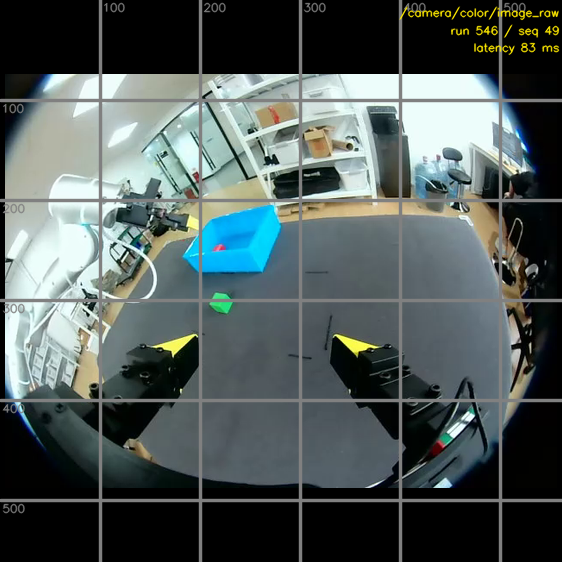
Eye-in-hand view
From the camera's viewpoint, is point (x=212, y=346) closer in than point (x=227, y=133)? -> Yes.
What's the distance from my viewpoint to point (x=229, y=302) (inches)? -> About 14.4 inches.
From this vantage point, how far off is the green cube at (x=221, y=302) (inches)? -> About 13.8 inches.
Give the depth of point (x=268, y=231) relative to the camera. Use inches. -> About 16.4 inches.
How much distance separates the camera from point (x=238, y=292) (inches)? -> About 15.5 inches.
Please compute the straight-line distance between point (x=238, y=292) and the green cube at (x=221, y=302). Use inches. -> About 2.1 inches.
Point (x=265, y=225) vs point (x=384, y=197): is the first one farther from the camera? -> No.
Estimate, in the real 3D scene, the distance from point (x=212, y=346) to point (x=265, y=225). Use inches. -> About 11.1 inches.
